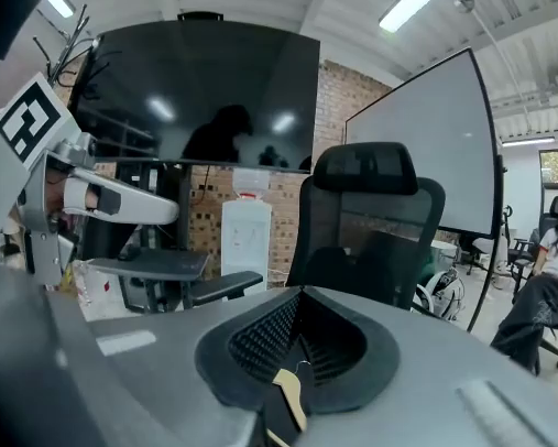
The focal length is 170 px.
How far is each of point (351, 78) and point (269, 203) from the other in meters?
1.560

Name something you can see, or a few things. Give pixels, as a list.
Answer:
- wooden hanger (290,393)

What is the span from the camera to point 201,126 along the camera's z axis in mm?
522

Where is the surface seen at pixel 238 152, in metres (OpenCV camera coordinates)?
(-0.153, -0.253, 0.569)

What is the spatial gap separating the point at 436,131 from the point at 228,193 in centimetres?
141.2

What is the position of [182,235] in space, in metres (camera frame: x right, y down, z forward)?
(-0.432, 0.057, 0.708)

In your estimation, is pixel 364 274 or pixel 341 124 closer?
pixel 364 274

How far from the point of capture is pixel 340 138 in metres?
1.350

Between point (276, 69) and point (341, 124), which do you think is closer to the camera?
point (276, 69)

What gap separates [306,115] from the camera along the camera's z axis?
582mm

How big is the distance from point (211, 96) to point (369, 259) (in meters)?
0.785

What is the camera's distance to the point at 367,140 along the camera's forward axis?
1.014 m

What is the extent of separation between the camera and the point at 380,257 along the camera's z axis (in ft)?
1.434

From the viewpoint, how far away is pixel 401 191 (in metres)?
0.397

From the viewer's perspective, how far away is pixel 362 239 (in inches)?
18.86

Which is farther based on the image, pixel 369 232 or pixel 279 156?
pixel 279 156

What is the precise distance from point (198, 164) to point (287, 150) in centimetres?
33.7

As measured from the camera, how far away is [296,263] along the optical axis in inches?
24.42
